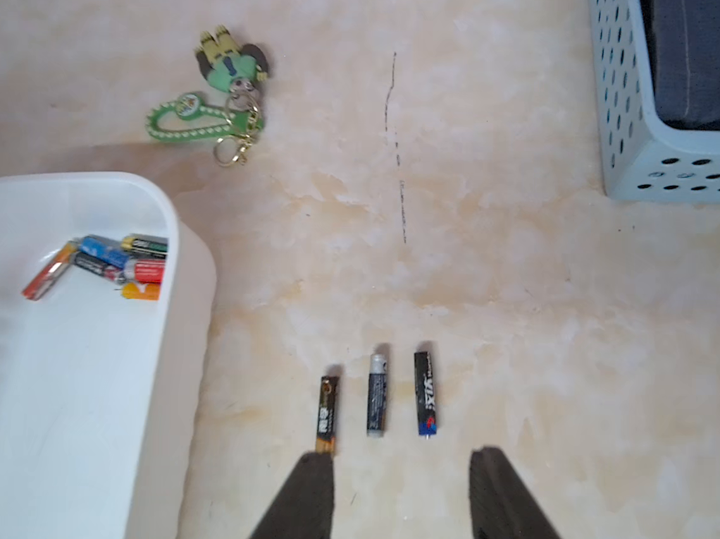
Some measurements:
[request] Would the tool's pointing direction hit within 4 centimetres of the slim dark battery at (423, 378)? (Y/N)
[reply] N
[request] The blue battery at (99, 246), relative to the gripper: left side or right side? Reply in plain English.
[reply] The blue battery at (99, 246)? left.
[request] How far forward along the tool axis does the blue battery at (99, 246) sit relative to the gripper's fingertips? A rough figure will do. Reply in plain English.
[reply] It's 19 centimetres.
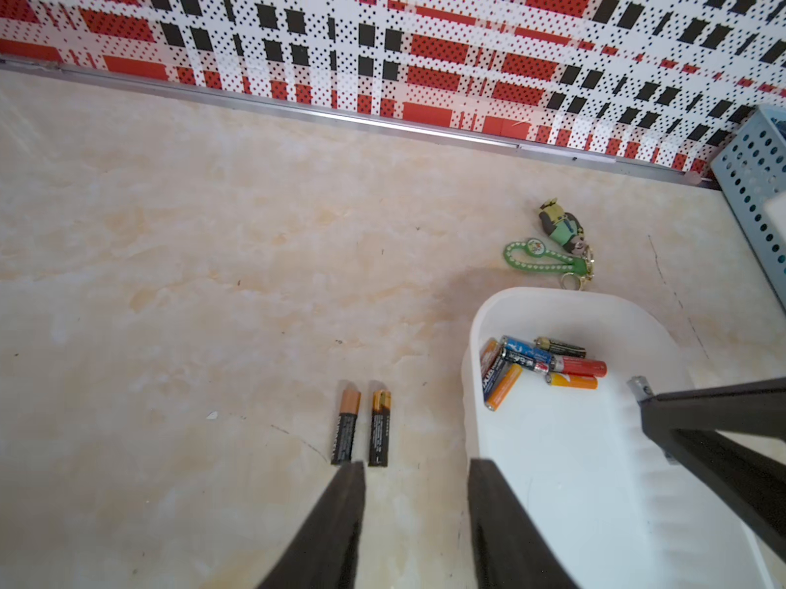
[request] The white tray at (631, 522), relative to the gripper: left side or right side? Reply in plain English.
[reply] The white tray at (631, 522)? right.
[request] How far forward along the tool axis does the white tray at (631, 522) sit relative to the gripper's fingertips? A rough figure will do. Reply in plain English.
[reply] It's 8 centimetres.
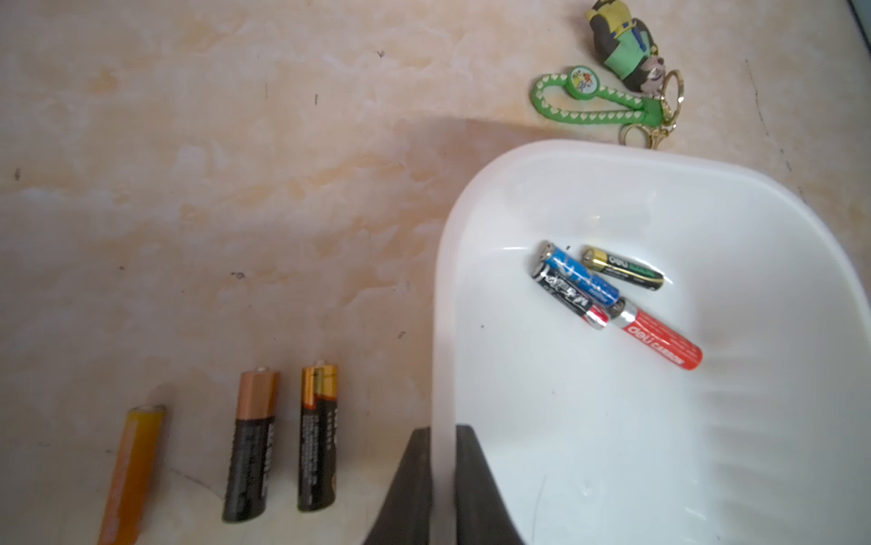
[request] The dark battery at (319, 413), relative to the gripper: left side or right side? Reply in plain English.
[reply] The dark battery at (319, 413)? left.
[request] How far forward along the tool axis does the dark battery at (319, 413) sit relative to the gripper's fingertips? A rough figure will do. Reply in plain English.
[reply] It's 2 centimetres.
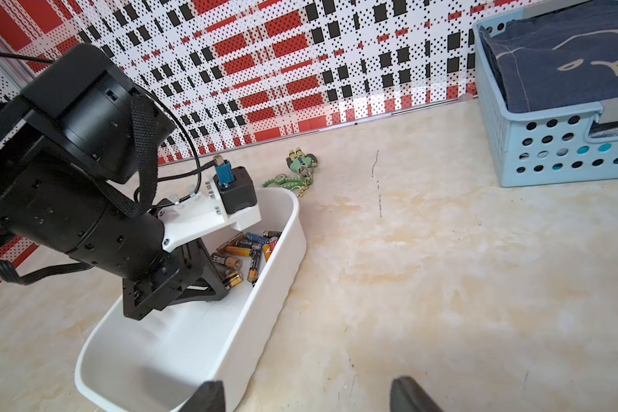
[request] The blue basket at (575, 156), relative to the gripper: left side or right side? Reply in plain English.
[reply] The blue basket at (575, 156)? right.
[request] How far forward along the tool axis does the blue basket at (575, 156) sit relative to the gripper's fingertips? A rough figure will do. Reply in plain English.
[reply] It's 21 centimetres.
